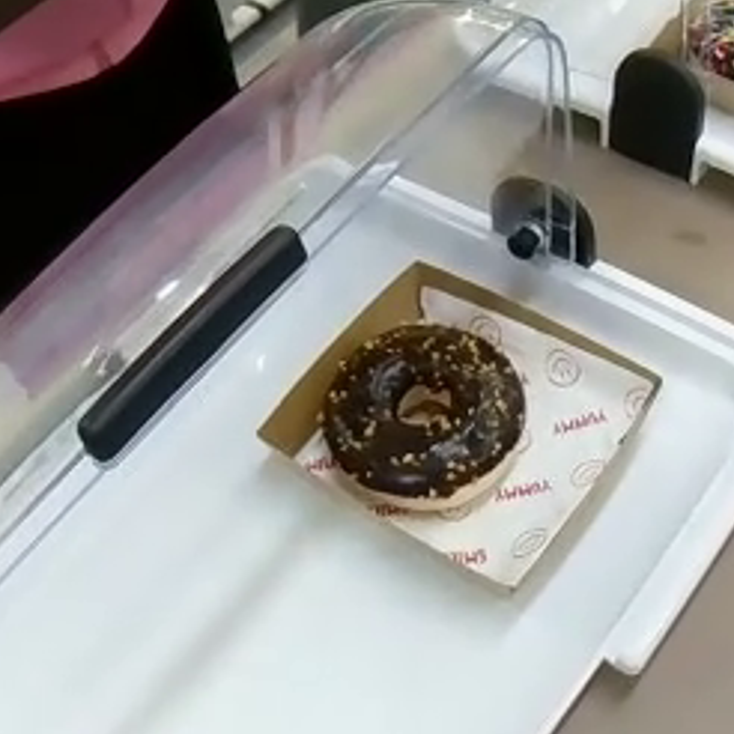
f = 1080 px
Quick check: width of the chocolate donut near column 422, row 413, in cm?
9.1
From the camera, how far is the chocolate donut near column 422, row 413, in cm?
49.1
